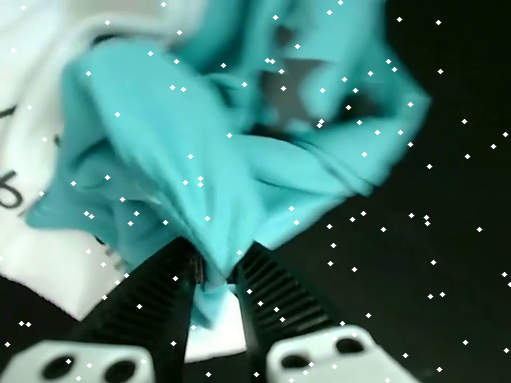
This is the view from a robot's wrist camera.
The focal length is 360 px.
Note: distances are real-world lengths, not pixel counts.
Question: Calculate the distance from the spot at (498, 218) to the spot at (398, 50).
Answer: 112 mm

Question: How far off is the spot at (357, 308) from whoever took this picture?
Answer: 223 mm

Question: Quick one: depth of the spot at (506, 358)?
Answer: 225 mm

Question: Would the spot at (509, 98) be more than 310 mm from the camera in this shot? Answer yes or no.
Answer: no

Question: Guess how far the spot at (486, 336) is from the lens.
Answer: 223 mm

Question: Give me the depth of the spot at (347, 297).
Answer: 222 mm

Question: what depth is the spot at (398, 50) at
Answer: 196 mm

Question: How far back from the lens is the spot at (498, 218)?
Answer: 208 mm

